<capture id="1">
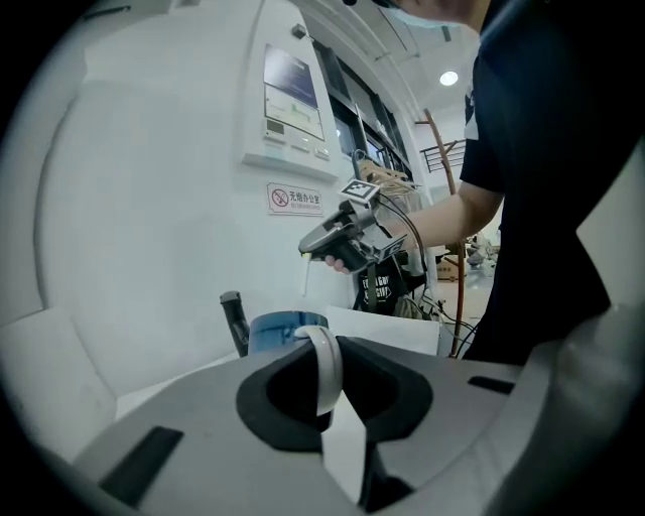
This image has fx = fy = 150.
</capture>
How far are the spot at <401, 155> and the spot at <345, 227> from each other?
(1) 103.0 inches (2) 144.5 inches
2
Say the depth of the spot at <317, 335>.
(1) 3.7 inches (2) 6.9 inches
1
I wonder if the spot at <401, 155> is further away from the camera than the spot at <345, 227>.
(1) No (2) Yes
2
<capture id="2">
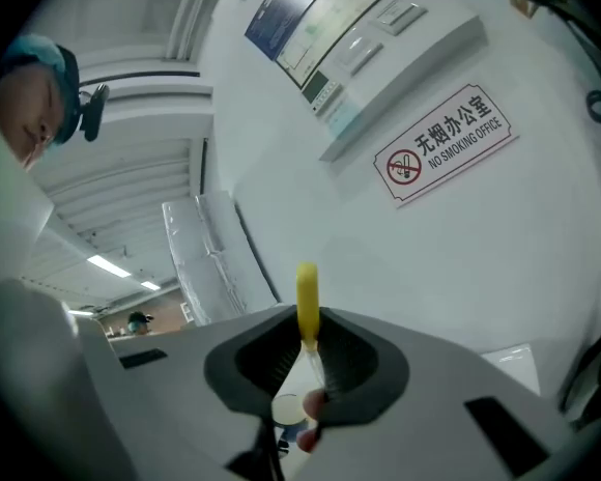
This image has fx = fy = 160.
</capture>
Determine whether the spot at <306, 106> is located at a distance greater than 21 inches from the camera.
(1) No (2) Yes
1
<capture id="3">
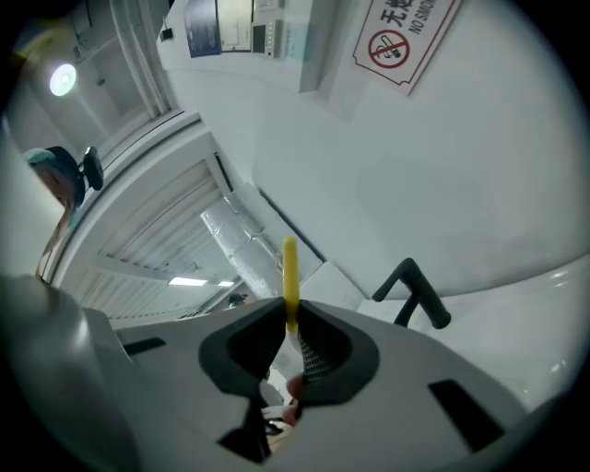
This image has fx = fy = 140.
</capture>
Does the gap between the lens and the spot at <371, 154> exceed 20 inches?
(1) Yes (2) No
2
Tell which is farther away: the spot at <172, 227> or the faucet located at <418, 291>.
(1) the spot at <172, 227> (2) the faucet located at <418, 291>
1
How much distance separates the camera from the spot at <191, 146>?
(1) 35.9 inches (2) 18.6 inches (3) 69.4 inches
1
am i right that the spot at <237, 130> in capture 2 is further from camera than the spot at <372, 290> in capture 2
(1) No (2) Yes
2
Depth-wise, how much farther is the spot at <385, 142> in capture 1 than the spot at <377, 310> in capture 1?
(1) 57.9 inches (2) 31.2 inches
1
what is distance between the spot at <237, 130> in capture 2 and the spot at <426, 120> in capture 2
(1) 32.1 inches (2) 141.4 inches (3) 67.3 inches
1
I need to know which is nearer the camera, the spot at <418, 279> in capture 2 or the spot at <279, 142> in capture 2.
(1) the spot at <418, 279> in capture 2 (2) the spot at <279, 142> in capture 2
1
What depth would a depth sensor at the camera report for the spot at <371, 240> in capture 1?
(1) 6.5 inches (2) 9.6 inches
2
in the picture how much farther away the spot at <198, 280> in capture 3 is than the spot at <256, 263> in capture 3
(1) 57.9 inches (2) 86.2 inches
2
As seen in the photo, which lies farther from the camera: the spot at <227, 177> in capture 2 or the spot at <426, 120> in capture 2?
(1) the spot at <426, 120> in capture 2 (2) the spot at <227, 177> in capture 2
2
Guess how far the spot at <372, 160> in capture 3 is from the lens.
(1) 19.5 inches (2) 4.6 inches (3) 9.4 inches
3
